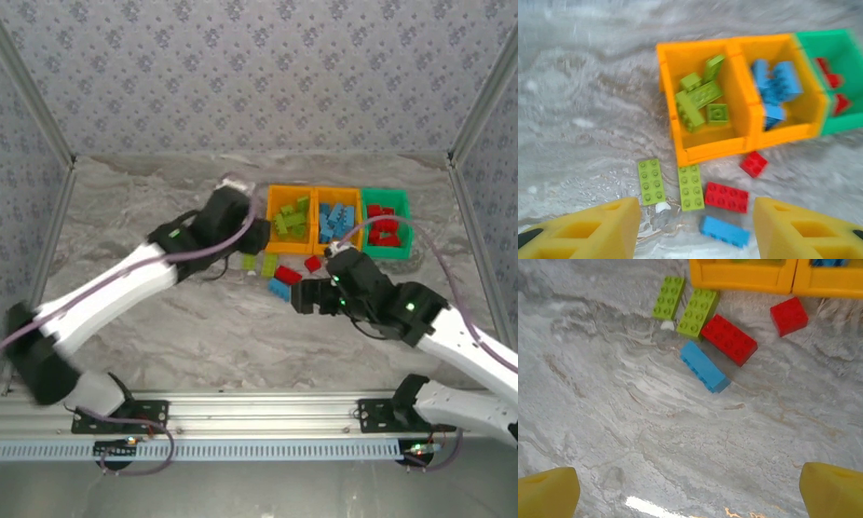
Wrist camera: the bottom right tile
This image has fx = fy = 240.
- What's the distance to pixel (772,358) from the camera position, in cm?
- Its depth is about 28.4 centimetres.
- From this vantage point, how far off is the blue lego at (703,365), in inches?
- I'd say 10.8 inches.
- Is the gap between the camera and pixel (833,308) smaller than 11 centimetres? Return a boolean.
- false
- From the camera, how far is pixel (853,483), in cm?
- 7.3 centimetres.
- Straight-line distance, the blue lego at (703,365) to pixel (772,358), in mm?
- ~82 millimetres
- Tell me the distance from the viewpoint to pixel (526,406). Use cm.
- The camera is 39.2 centimetres from pixel (526,406).
